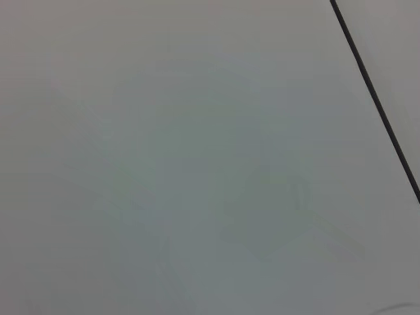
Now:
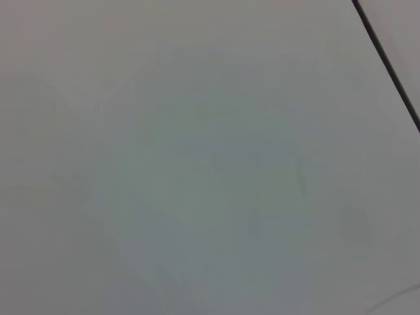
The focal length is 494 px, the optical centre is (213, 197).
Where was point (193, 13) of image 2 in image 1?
[206, 45]
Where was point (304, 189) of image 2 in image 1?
[297, 211]
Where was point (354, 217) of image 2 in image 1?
[341, 241]
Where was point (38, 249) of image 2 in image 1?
[51, 250]
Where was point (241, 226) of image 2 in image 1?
[238, 242]
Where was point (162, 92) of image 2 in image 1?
[173, 114]
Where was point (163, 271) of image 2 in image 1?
[164, 277]
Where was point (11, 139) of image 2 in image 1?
[32, 148]
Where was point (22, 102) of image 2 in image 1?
[44, 115]
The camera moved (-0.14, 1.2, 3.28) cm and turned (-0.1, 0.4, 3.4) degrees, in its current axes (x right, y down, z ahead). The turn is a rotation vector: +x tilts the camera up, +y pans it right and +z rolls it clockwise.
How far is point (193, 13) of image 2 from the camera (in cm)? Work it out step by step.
Match in image 1: (206, 45)
Lens distortion: small
Corrected for the turn = (206, 45) rotated by (0.1, -0.4, -3.4) degrees = (194, 45)
Parallax in y = 45 - 13 = 32 px
Pixels from centre = 45 - 197 = -152 px
Depth = (focal length * move down - pixels from centre * move ahead) / parallax = (494 * 1.2 - (-152) * 3.28) / 32 = (592.8 - (-498.56)) / 32 = 1091.36 / 32 = 34.1 cm
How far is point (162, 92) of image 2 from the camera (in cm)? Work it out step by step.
Match in image 1: (173, 114)
Lens distortion: small
Corrected for the turn = (173, 114) rotated by (0.1, -0.4, -3.4) degrees = (165, 116)
Parallax in y = 116 - 92 = 24 px
Pixels from centre = 116 - 197 = -81 px
Depth = (focal length * move down - pixels from centre * move ahead) / parallax = (494 * 1.2 - (-81) * 3.28) / 24 = (592.8 - (-265.68)) / 24 = 858.48 / 24 = 35.8 cm
